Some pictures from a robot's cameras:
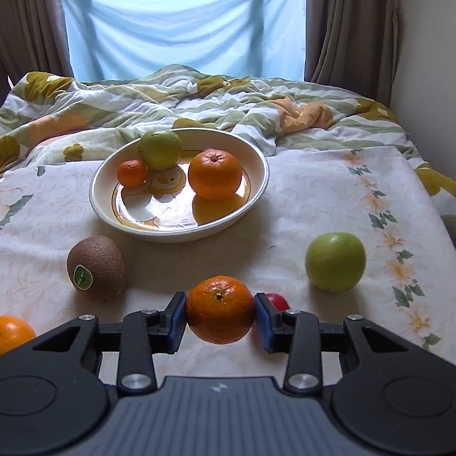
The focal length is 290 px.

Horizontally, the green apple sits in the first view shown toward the left.
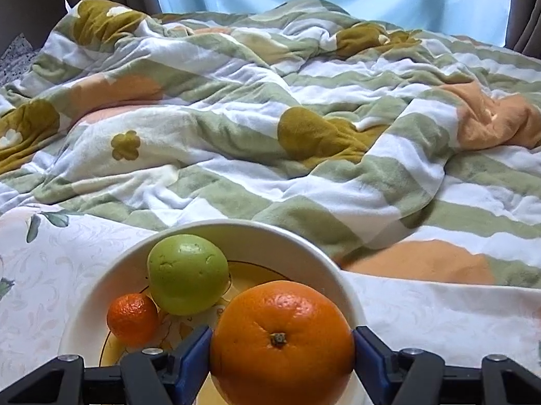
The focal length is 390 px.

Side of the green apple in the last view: left.
